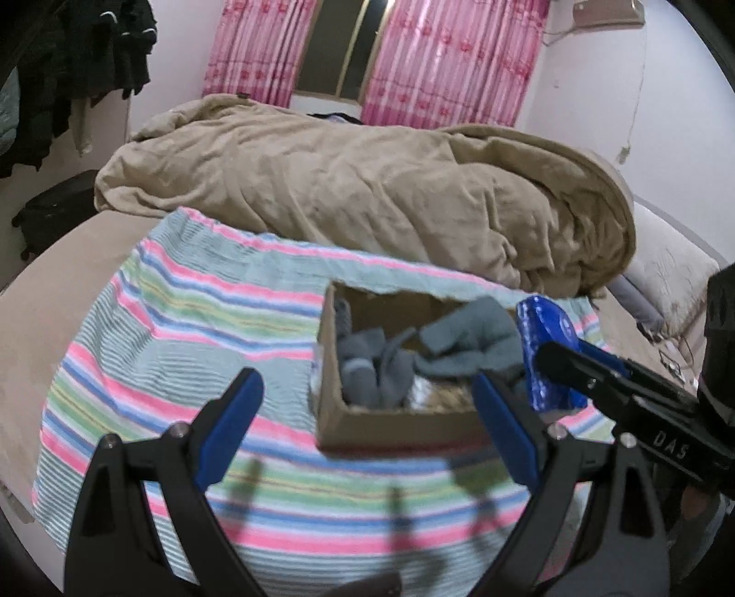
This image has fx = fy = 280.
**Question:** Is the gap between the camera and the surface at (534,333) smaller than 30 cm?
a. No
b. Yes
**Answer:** b

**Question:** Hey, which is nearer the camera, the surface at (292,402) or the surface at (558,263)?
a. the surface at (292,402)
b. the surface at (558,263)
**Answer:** a

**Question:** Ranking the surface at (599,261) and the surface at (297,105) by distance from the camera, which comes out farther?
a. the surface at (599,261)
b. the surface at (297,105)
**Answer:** b

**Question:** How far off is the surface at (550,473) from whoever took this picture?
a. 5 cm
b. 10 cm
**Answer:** a

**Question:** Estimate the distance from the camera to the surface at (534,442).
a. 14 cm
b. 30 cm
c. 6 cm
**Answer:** c

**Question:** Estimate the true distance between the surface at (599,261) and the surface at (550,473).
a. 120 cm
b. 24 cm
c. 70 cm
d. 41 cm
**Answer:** c

